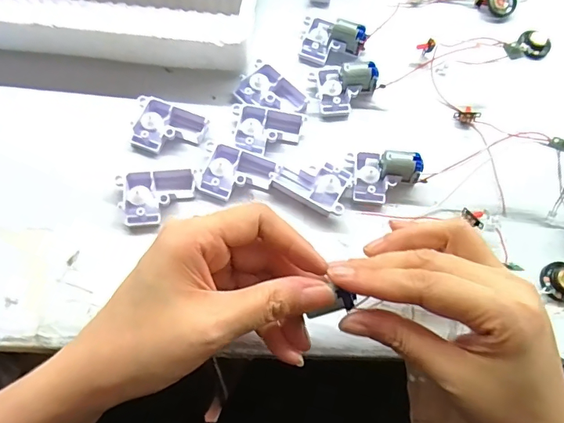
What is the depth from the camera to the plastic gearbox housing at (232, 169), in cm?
29.8
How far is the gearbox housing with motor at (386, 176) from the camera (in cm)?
29.9
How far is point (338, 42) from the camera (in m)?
0.330
